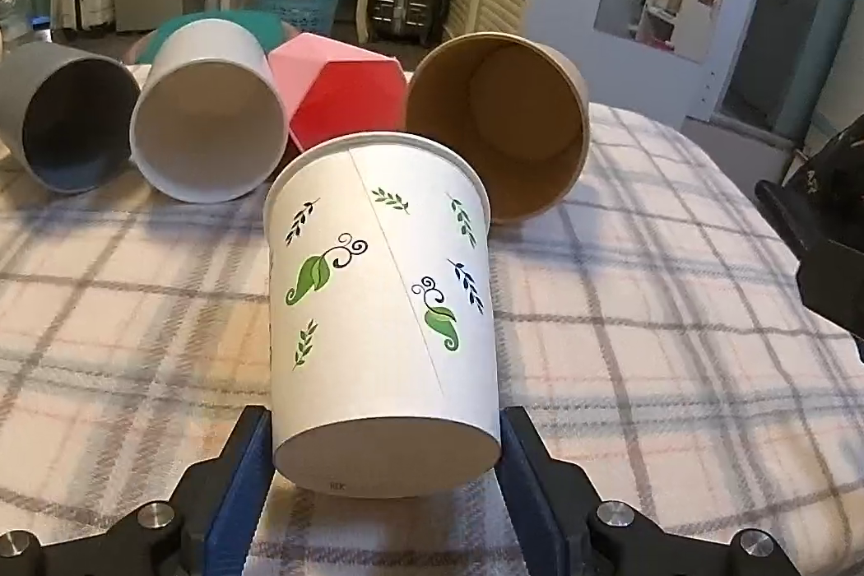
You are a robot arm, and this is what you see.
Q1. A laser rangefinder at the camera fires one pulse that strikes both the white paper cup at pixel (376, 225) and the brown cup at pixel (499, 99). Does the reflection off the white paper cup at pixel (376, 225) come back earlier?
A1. Yes

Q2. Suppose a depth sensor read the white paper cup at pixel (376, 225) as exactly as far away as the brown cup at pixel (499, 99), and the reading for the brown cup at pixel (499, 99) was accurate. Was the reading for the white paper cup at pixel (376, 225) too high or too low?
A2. Too high

